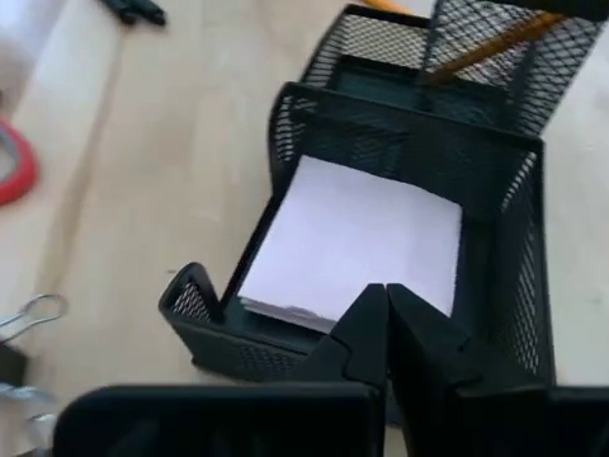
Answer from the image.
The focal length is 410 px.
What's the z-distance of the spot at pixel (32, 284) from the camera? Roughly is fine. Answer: Roughly 14 centimetres from the viewpoint.
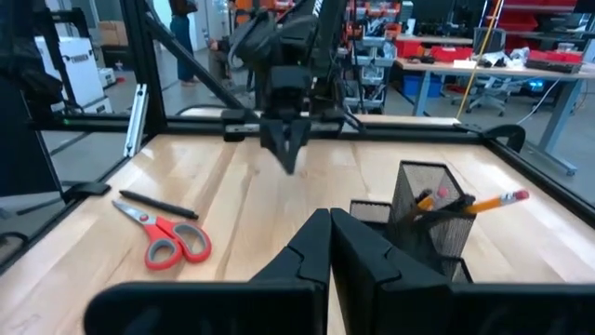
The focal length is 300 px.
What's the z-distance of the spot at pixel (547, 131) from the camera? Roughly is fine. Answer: Roughly 249 centimetres from the viewpoint.
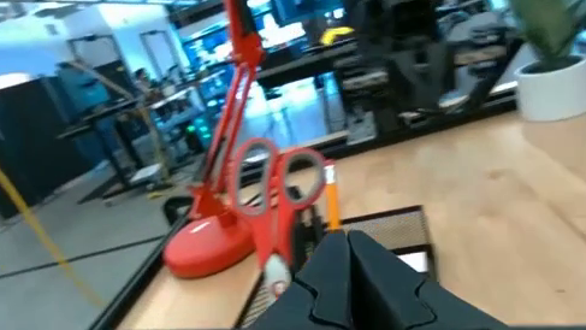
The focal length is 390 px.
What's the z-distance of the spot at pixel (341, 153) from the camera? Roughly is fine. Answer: Roughly 71 centimetres from the viewpoint.
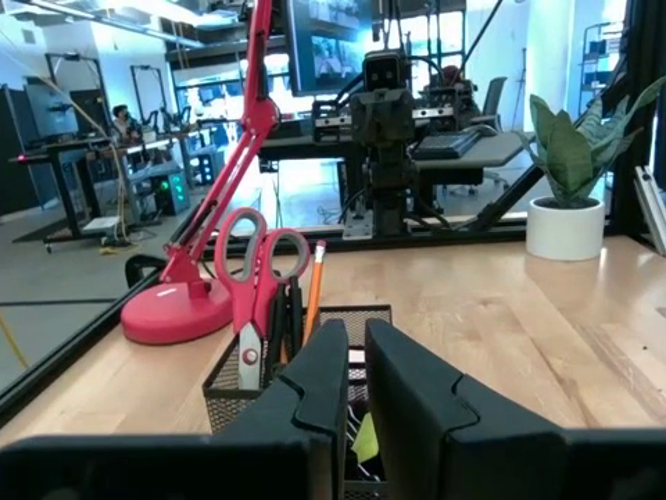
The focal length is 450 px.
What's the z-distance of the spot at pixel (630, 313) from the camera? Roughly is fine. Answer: Roughly 48 centimetres from the viewpoint.
